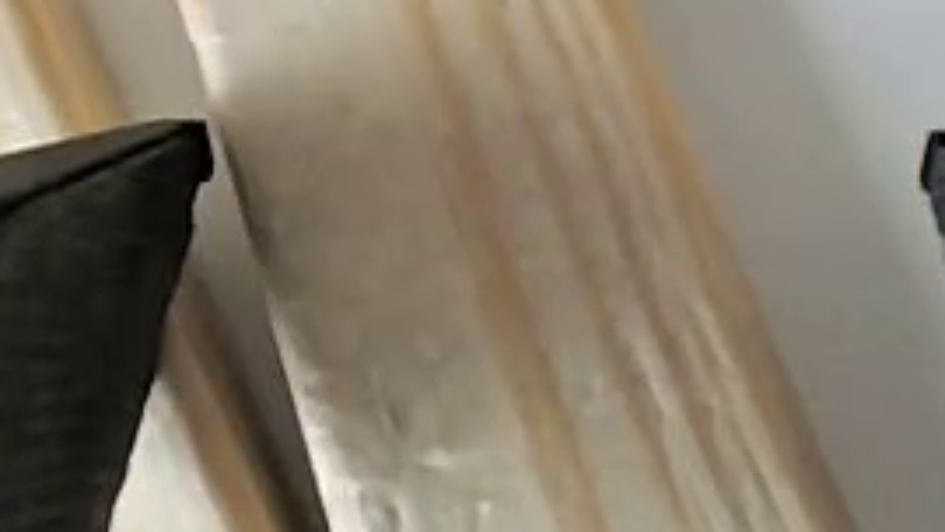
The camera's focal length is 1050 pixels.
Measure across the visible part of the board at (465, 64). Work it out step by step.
Real span ≈ 3.8 cm
Opposite edges: (231, 160), (623, 0)
Apparent span = √((623 − 231)² + (160 − 0)²) = 423 px
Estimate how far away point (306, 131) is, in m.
0.096
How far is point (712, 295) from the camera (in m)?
0.090
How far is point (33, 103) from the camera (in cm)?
10.3
